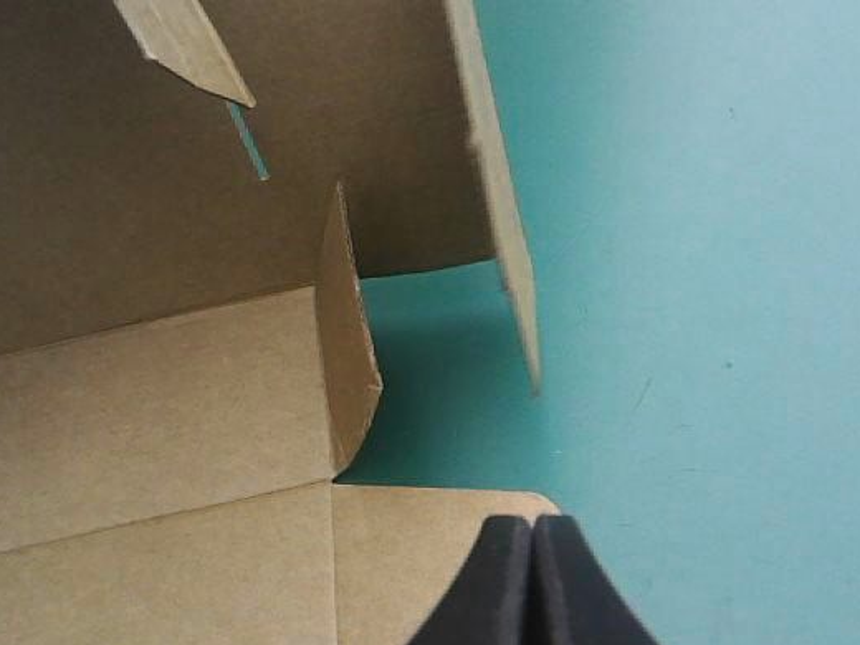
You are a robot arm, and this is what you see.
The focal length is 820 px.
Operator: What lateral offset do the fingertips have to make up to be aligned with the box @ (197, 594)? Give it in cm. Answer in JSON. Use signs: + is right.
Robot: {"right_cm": -13.1}
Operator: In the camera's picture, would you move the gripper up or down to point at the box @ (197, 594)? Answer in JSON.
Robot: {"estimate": "down"}
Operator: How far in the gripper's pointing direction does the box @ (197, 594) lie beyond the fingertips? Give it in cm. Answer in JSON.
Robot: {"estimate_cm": 17.2}
